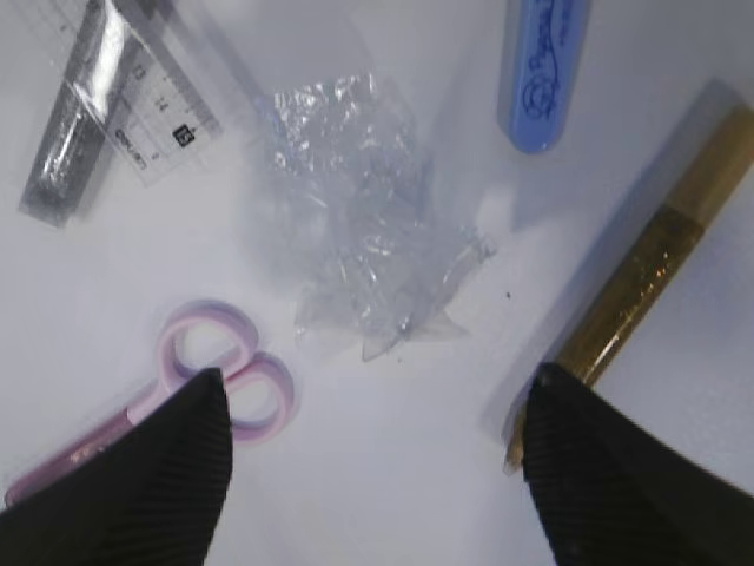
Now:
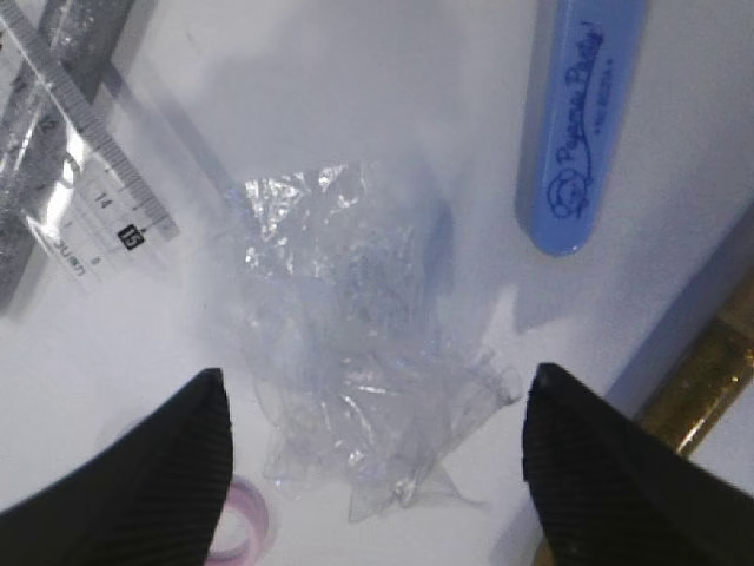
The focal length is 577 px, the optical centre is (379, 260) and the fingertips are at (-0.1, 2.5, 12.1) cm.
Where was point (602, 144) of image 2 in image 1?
[566, 54]
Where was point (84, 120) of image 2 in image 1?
[144, 36]
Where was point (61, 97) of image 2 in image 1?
[127, 15]
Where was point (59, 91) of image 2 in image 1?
[125, 11]
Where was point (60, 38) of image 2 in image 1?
out of view
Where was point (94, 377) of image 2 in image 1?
[150, 264]
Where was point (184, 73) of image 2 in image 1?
[223, 3]
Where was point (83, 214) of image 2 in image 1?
[144, 116]
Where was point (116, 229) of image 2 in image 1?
[171, 129]
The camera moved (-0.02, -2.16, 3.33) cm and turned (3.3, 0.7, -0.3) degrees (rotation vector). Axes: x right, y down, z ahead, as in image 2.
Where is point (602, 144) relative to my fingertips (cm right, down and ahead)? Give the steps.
In image 1: (566, 54)
Lens distortion: small
With the camera's turn undone = (566, 54) rotated by (-3.3, -0.7, 0.3) degrees = (556, 92)
Shift in y = 92 - 144 = -52 px
Pixels from centre = 92 - 260 = -168 px
Depth = (focal length · move down - pixels from centre · move ahead) / shift = (577 · (-2.16) - (-168) · 3.33) / (-52) = (-1246.32 - (-559.44)) / (-52) = -686.88 / (-52) = 13.2 cm
Right of the camera = (x - centre x) · depth / focal length = (602 - 379) · 13.2 / 577 = 5.1 cm
Down from the camera = (y - centre y) · depth / focal length = (144 - 260) · 13.2 / 577 = -2.7 cm
Offset = (right, down, depth) - fingertips = (5.1, -2.7, 13.2) - (-0.1, 2.5, 12.1) = (5.2, -5.2, 1.1) cm
Between the fingers? no
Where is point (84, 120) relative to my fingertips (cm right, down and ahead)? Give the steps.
In image 1: (144, 36)
Lens distortion: small
With the camera's turn undone = (144, 36) rotated by (-3.3, -0.7, 0.3) degrees = (142, 71)
Shift in x = 142 - 84 = 58 px
Pixels from centre = 142 - 379 = -237 px
Depth = (focal length · move right - pixels from centre · move ahead) / shift = (577 · (-0.02) - (-237) · 3.33) / 58 = (-11.54 - (-789.21)) / 58 = 777.67 / 58 = 13.4 cm
Right of the camera = (x - centre x) · depth / focal length = (84 - 379) · 13.4 / 577 = -6.9 cm
Down from the camera = (y - centre y) · depth / focal length = (120 - 260) · 13.4 / 577 = -3.3 cm
Offset = (right, down, depth) - fingertips = (-6.9, -3.3, 13.4) - (-0.1, 2.5, 12.1) = (-6.8, -5.8, 1.3) cm
Between the fingers? no
